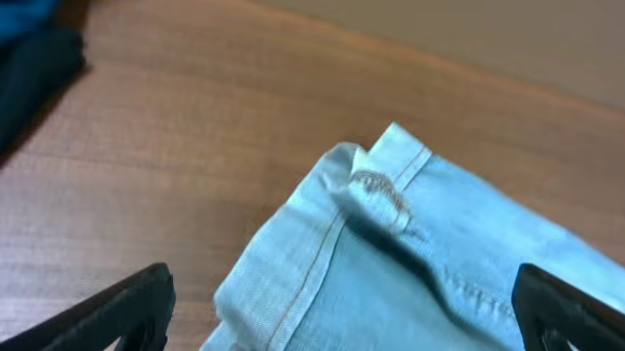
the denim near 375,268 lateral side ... Right.
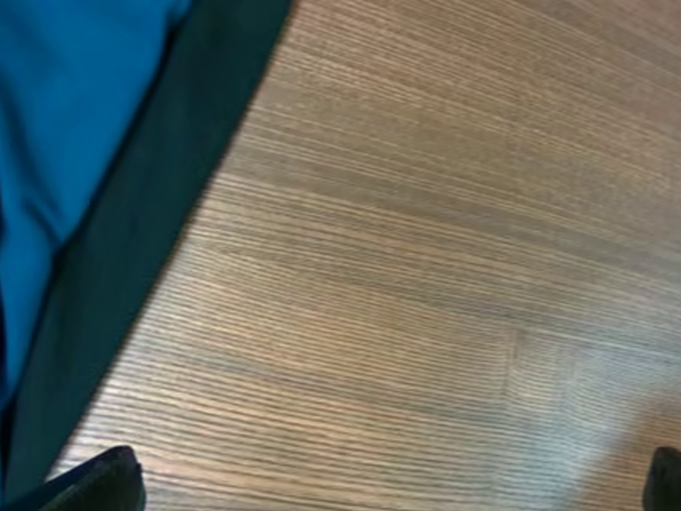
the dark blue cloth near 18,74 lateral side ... Left.
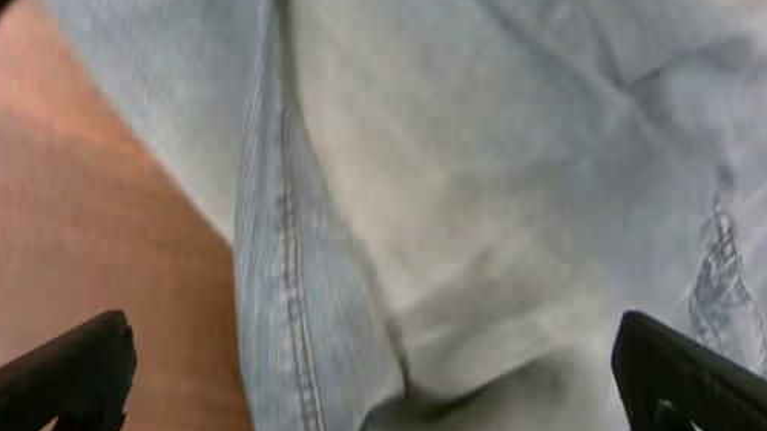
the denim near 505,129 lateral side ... Right.
